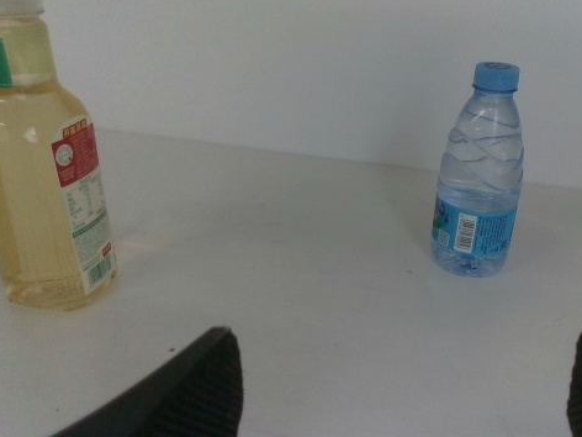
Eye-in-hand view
The physical length of the bottle at [481, 173] comes to roughly 17.2 centimeters.
The breadth of the bottle at [481, 173] is about 6.2 centimeters.
